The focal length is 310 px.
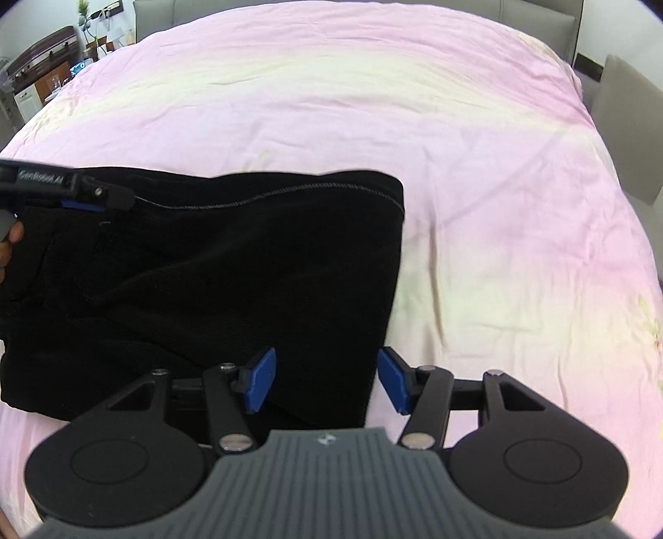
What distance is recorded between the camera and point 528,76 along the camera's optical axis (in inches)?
18.67

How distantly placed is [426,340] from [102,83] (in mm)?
1060

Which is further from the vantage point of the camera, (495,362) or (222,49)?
(222,49)

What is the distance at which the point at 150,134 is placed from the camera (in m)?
0.402

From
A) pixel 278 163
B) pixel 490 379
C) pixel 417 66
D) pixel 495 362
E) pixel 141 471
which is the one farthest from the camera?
pixel 417 66

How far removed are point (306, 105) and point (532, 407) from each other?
0.461m

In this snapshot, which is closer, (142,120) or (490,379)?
(490,379)

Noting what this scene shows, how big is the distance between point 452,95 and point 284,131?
300 mm

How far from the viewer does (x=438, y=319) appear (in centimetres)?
23.7

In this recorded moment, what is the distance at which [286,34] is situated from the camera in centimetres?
53.3

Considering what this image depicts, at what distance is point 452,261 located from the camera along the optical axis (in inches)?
10.41

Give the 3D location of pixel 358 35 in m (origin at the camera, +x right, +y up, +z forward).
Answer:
(0.076, 0.531, 0.516)

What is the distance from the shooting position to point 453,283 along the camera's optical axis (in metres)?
0.252

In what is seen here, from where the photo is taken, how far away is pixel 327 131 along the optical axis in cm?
37.4

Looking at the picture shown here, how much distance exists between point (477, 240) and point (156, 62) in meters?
0.851

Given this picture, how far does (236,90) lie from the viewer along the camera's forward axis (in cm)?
44.4

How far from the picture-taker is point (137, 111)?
455mm

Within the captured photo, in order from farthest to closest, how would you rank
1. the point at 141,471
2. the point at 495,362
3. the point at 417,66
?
the point at 417,66 → the point at 495,362 → the point at 141,471

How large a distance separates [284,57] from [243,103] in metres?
0.179

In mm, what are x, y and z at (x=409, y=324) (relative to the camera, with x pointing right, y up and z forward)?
(68, -36, 237)

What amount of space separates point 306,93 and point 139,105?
0.355 metres

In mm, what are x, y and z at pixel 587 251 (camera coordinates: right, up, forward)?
(313, 32, 264)

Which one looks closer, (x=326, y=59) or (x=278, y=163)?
(x=278, y=163)
